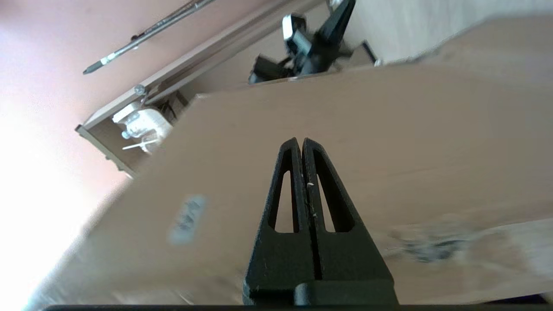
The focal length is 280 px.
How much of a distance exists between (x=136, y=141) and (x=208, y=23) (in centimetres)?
54.4

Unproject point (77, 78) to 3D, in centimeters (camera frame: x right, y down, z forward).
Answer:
(-77.9, -30.5, 108.1)

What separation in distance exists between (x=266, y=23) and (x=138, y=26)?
0.481 m

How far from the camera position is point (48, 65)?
3.432ft

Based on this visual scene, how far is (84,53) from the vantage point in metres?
1.048

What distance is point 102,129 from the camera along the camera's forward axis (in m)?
1.060

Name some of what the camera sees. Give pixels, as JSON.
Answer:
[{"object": "white label", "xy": [185, 220]}]

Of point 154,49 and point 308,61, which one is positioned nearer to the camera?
point 308,61

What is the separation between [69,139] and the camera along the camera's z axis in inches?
46.55

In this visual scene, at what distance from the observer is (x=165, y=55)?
1.099m

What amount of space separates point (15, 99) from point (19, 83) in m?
0.070

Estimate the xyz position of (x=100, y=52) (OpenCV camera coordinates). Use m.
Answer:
(-0.673, -0.395, 1.055)

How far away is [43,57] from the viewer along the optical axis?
3.383ft

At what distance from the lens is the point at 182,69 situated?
41.28 inches

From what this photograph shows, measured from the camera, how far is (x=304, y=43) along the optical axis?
506 mm

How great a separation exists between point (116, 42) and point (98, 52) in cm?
7.8
